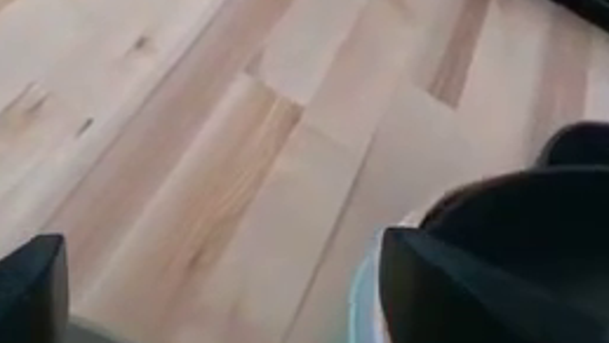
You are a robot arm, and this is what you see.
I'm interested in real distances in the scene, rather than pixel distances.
What distance separates pixel 24,226 from pixel 589,116?
Answer:
About 43.5 centimeters
dist pixel 384,113 to pixel 259,113?
Answer:
About 9.2 centimeters
dist pixel 466,238 to pixel 8,259?
Answer:
About 23.0 centimeters
Tell me whether pixel 8,259 is closer to the camera than pixel 589,116.
Answer:
Yes
